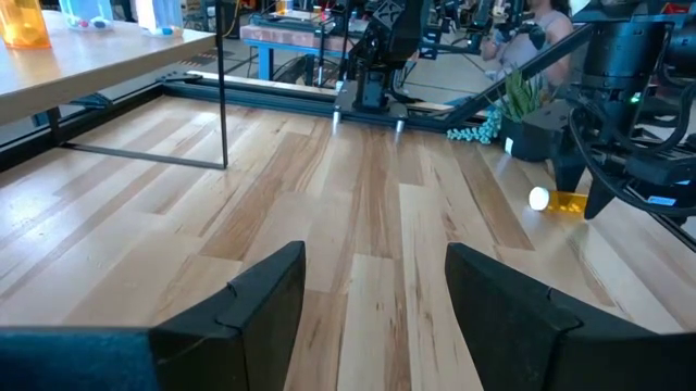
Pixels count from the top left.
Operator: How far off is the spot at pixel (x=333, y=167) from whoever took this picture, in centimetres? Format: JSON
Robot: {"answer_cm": 45.1}
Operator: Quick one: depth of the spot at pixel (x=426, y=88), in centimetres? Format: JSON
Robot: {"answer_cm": 60.5}
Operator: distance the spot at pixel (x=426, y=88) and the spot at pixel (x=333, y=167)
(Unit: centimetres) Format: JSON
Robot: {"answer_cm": 26.3}
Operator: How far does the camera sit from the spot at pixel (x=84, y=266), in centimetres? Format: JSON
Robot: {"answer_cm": 26.3}
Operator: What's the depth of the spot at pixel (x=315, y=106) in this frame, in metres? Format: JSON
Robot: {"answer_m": 0.608}
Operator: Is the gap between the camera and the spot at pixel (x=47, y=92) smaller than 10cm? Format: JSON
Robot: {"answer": false}
